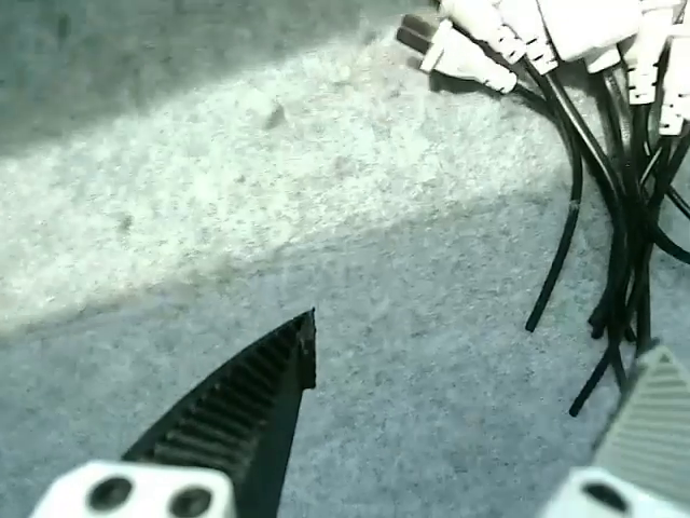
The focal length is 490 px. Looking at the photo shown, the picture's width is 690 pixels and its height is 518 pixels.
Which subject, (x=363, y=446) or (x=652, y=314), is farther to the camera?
(x=363, y=446)

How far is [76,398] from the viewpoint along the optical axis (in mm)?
252

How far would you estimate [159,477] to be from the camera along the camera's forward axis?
0.074 m

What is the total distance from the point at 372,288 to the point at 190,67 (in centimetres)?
12.9

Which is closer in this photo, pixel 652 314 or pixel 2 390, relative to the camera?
pixel 652 314

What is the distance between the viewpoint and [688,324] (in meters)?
0.220

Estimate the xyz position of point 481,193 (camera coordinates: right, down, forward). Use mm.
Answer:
(60, -29, 216)

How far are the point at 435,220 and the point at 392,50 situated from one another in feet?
0.248

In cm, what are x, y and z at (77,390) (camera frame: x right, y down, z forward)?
(-13.8, 6.7, 25.1)

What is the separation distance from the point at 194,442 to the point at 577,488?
62 millimetres

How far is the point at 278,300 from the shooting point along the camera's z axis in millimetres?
233

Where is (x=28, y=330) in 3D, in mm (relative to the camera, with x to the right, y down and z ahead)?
(-160, 36, 247)

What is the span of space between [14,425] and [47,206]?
4.77 inches

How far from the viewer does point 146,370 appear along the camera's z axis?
0.806 ft

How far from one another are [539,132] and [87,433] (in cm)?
26.6

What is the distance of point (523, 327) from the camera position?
227 mm

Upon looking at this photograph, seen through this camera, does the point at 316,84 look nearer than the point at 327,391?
Yes

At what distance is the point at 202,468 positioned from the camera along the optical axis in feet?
0.261

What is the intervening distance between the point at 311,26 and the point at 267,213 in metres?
0.083

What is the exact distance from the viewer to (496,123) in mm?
211

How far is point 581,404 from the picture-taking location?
0.232 metres
